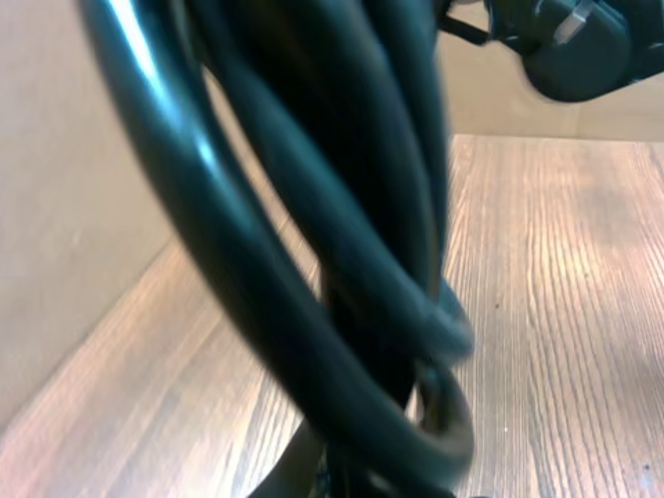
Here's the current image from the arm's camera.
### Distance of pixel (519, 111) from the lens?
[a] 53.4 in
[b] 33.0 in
[b] 33.0 in

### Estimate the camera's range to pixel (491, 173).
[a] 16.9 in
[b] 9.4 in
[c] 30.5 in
[c] 30.5 in

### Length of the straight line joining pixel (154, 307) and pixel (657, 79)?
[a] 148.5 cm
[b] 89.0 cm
[b] 89.0 cm

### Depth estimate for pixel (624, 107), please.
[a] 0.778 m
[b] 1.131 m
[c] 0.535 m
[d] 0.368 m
[a] 0.778 m

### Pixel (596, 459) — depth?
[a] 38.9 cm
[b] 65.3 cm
[a] 38.9 cm

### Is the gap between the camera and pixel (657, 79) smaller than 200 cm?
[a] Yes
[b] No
[a] Yes

